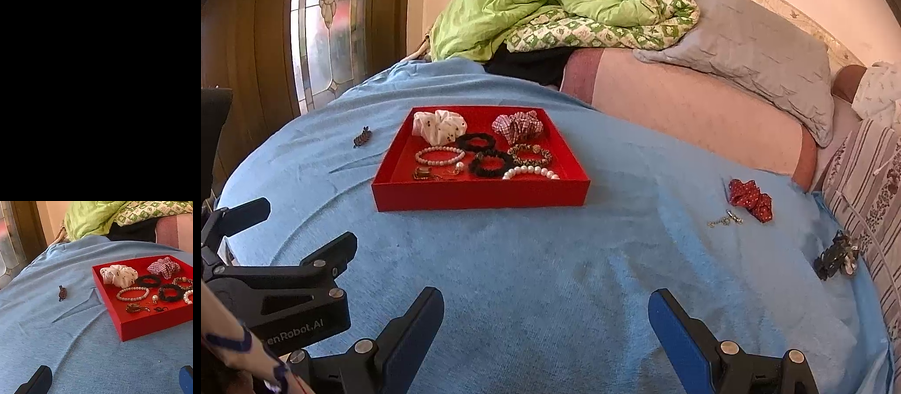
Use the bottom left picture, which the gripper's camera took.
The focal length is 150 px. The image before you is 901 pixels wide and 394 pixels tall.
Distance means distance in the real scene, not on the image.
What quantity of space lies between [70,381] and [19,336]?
153 mm

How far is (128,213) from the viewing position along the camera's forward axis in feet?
2.172

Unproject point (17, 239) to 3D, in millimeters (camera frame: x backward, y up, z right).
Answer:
(-938, 433, -568)

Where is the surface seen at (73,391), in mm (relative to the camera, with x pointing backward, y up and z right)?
(-156, -110, -31)

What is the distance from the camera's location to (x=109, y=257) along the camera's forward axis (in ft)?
1.677

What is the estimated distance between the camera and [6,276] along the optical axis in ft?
2.959

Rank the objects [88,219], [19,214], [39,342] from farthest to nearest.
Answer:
[19,214] → [88,219] → [39,342]

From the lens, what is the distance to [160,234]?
644 mm

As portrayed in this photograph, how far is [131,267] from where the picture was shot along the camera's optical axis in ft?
1.346

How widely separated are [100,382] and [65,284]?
0.294 metres

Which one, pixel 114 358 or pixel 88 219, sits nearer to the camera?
pixel 114 358

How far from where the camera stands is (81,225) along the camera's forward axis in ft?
2.317

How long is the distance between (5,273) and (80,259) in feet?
2.133

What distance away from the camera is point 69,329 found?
253mm

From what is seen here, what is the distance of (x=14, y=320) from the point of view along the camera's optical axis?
0.309 meters

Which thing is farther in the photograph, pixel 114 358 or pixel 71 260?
pixel 71 260

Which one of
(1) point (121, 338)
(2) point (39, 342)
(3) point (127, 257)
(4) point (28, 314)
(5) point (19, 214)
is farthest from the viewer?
(5) point (19, 214)

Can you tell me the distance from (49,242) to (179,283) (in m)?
1.132

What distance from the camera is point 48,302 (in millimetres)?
344

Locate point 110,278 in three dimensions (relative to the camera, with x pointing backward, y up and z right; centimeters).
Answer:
(-32.8, 4.2, 2.9)

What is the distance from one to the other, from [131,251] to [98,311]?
0.375 metres

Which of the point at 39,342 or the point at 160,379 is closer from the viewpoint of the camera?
the point at 160,379

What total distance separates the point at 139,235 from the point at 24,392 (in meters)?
0.772
